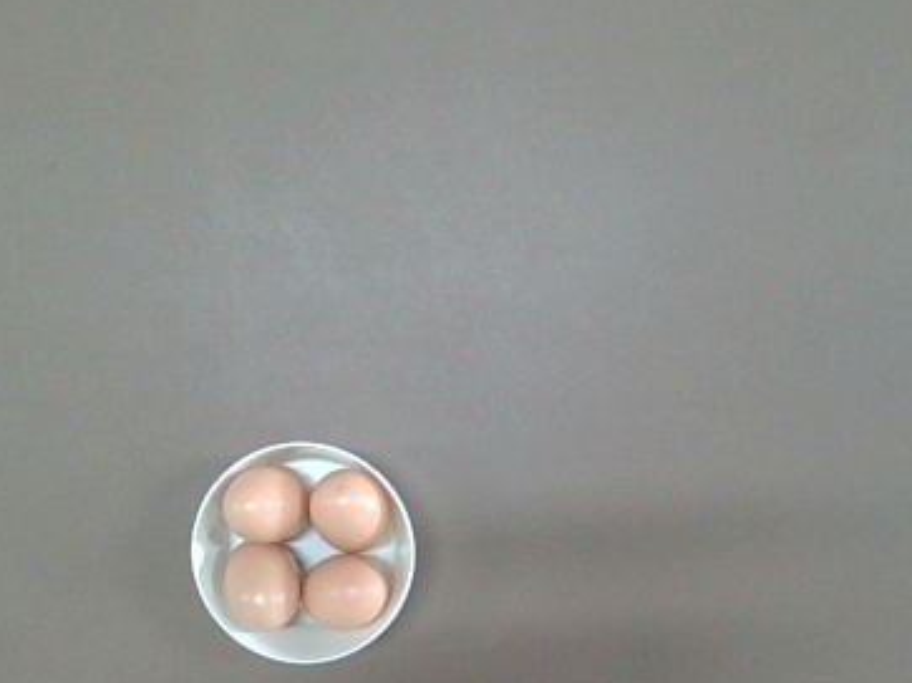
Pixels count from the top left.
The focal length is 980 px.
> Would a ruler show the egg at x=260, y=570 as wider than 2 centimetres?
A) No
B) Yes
B
